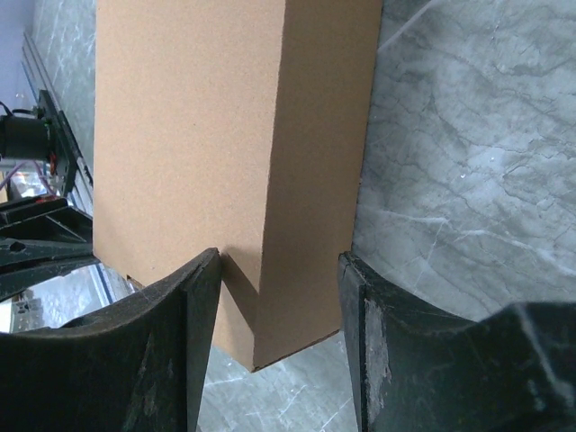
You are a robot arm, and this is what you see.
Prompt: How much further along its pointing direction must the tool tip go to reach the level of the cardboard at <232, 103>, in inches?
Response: about 1.5 in

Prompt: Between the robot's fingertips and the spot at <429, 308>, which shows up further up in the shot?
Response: the robot's fingertips

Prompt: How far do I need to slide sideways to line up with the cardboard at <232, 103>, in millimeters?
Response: 21 mm left

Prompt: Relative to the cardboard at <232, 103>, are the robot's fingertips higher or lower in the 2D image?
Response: lower

